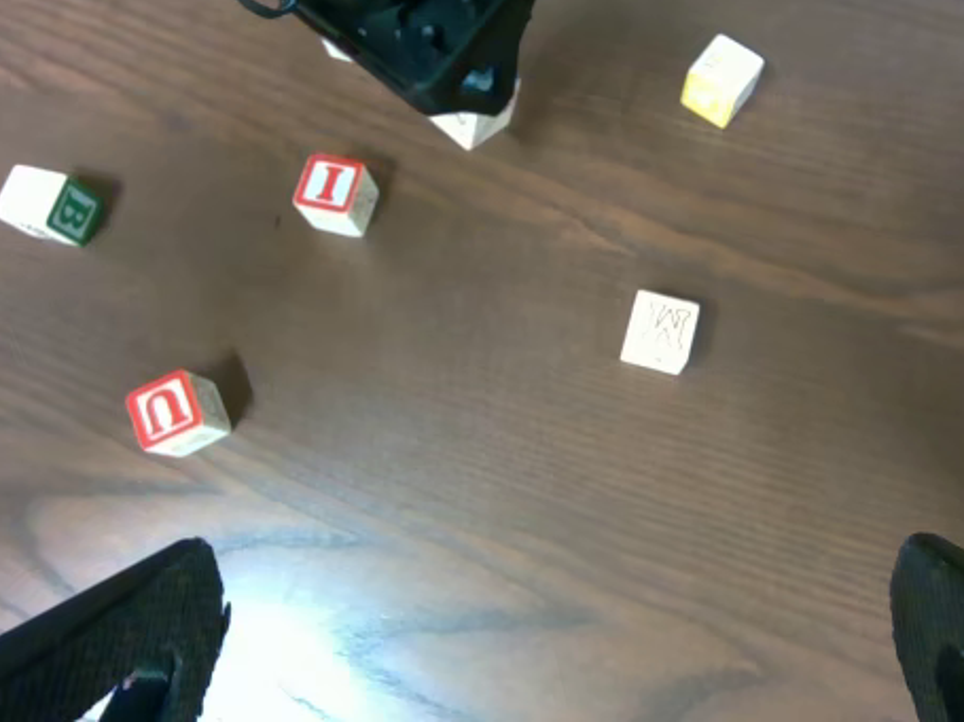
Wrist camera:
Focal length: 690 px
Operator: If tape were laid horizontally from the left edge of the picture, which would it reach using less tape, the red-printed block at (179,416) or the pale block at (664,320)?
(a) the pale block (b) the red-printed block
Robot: (b)
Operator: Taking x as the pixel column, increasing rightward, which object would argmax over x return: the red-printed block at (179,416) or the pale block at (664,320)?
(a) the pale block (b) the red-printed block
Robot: (a)
